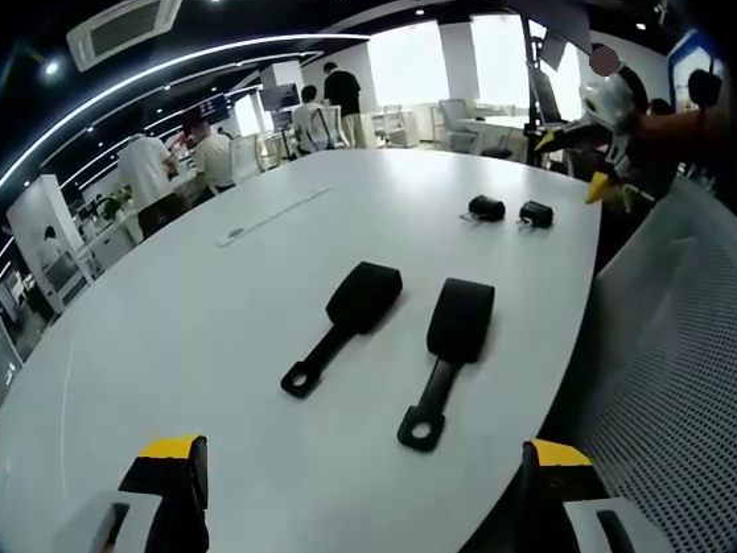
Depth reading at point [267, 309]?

~32.5 centimeters.

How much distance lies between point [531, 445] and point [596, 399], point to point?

~16.2 centimeters.

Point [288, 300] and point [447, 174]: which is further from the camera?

Point [447, 174].

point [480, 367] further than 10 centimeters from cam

Yes.

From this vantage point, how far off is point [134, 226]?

~196.8 centimeters.

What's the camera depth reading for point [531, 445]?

~8.1 centimeters.

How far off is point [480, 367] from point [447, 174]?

~52.9 centimeters.

